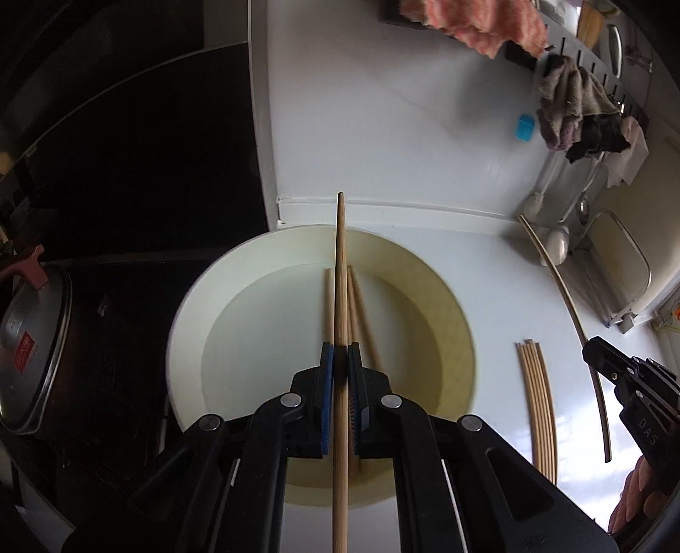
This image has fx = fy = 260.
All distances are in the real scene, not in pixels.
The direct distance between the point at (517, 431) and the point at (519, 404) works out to 0.04 m.
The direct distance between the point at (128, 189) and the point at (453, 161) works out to 0.49 m.
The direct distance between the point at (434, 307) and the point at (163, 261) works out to 0.41 m.
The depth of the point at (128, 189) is 0.26 m.
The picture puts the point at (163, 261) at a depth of 0.36 m.
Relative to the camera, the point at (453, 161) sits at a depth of 0.35 m.
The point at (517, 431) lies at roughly 0.23 m from the camera.
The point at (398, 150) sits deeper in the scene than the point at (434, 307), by 0.06 m.
